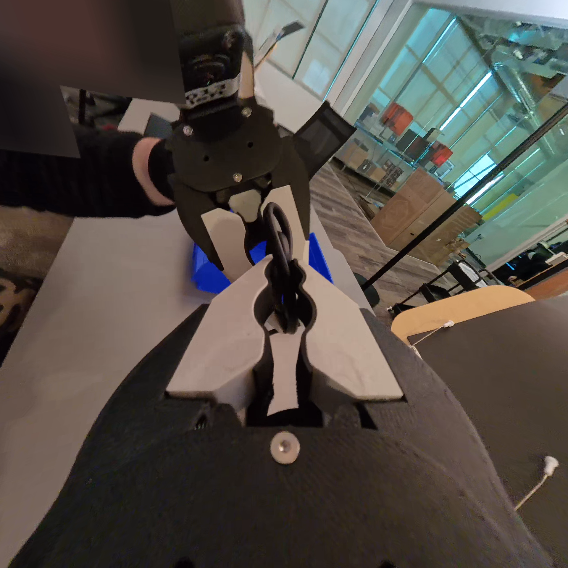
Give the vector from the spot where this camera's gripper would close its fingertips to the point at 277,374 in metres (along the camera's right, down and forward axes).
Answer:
(-0.012, 0.182, 0.289)

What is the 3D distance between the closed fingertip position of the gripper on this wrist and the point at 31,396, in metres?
0.337

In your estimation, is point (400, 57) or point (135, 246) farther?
point (400, 57)

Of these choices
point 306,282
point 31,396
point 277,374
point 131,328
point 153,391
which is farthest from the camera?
point 277,374

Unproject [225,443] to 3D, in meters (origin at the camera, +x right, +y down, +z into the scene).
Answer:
(-0.012, 0.033, 0.050)

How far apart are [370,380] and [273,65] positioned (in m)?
5.395

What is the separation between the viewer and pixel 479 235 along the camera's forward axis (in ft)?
12.840

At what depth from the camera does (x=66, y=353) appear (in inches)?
12.09

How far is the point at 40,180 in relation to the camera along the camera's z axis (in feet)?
0.793

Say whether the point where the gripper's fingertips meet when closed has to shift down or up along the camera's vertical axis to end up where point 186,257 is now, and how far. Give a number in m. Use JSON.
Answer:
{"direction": "up", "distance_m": 0.041}

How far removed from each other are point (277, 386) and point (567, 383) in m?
0.416

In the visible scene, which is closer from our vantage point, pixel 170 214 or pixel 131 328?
pixel 131 328

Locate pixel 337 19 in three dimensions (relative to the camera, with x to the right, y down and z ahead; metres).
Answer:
(0.851, -4.170, 3.755)

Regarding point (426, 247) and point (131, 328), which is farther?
point (426, 247)

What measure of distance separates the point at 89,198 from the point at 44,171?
1.72 inches

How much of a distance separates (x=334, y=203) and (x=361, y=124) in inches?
92.44

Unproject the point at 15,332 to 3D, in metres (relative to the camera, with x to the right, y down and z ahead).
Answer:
(-0.356, 0.065, 0.316)

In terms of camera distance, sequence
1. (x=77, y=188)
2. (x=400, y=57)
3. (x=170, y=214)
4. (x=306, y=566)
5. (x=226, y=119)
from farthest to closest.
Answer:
(x=400, y=57)
(x=170, y=214)
(x=77, y=188)
(x=226, y=119)
(x=306, y=566)

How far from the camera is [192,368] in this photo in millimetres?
70

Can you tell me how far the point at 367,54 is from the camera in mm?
3955

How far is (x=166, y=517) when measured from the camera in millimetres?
41

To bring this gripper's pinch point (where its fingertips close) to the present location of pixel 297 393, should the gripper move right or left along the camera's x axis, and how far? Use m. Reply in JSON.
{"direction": "right", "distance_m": 0.024}

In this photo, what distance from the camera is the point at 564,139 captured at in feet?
11.509

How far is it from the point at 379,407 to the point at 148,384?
6.2 cm

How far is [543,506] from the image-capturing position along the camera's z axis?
0.268m

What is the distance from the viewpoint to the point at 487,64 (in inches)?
164.89

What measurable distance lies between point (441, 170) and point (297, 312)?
6101mm
